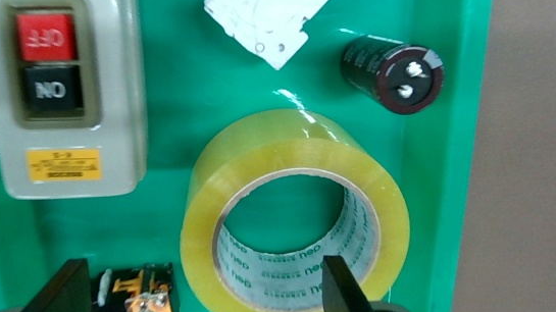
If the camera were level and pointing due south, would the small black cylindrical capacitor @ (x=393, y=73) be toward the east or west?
west
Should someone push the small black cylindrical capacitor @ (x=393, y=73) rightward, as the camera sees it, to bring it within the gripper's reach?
no
